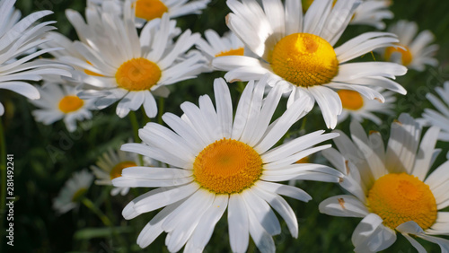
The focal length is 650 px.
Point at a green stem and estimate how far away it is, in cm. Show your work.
Pixel: (136, 132)
Edge pixels: (132, 111), (141, 165)
Size in the image = √((141 - 132)² + (165 - 111)²) = 55 px
True size ≈ 2.6 cm
Depth = focal length · true size / size in the image = 650 · 2.6 / 55 = 30.7 cm
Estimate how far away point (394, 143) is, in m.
0.304
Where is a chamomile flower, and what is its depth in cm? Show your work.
Pixel: (61, 105)
Edge pixels: (30, 100), (91, 112)
Size in the image = √((91 - 30)² + (112 - 100)²) = 62 px
True size ≈ 4.2 cm
Depth = focal length · true size / size in the image = 650 · 4.2 / 62 = 44.0 cm
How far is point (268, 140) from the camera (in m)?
0.278
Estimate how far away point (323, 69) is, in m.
0.293
